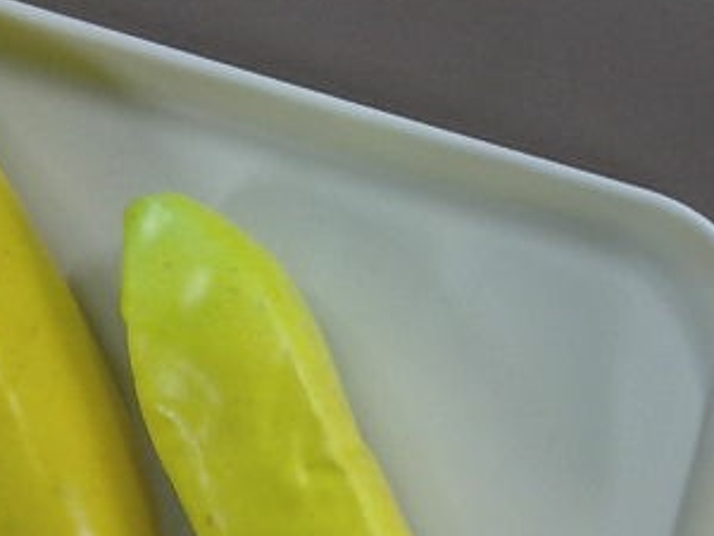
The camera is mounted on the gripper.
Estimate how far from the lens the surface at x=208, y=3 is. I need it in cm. Depth: 23.0cm.
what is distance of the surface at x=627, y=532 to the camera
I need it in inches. It's roughly 8.4in from the lens.
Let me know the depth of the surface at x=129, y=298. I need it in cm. Around 20.3cm.
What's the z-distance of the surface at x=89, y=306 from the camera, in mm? Looks like 226mm.
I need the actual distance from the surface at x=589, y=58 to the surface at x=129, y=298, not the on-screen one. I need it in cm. I get 10.1cm.
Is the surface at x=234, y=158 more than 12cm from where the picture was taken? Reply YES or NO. YES
